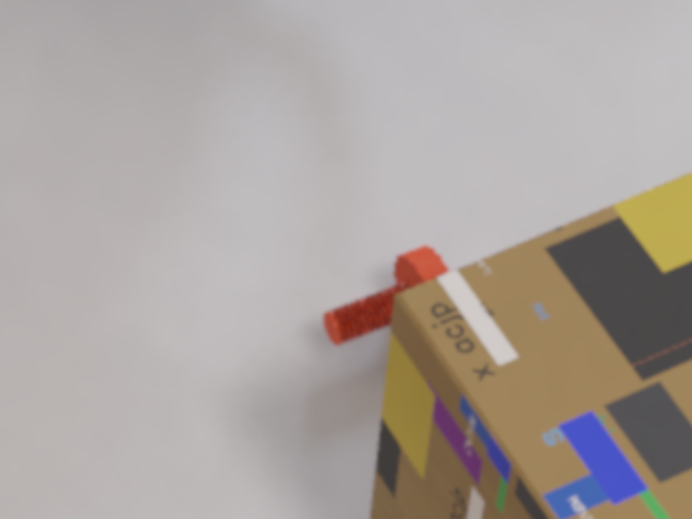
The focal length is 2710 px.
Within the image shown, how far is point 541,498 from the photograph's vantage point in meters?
0.47

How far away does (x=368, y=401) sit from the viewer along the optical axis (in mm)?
572

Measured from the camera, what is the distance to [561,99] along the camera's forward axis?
62.6 cm

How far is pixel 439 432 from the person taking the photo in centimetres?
49.8

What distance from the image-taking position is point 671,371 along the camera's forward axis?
1.590ft
